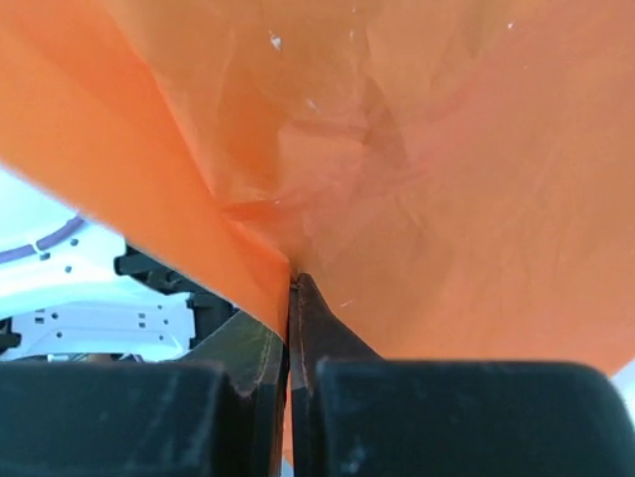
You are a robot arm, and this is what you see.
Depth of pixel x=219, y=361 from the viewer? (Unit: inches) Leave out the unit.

3.1

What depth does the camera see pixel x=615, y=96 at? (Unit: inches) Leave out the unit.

8.1

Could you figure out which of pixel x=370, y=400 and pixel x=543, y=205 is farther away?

pixel x=543, y=205

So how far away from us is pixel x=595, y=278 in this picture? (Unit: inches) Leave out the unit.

9.2

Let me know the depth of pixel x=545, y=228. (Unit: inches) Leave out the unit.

9.0

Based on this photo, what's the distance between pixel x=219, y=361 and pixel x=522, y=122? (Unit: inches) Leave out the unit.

7.1

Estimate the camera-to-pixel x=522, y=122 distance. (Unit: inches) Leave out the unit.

8.3

